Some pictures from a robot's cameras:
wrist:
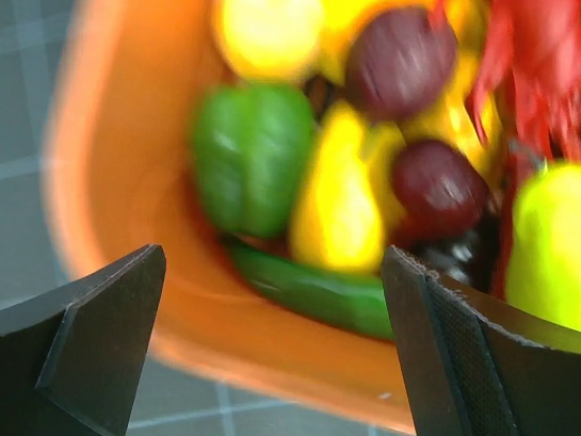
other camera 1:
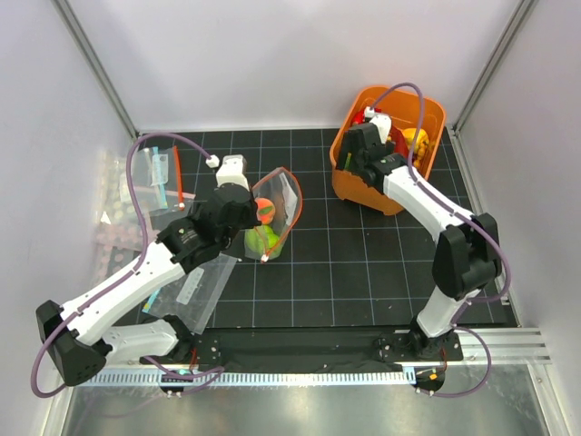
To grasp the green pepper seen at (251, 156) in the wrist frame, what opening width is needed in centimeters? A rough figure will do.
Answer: approximately 7 centimeters
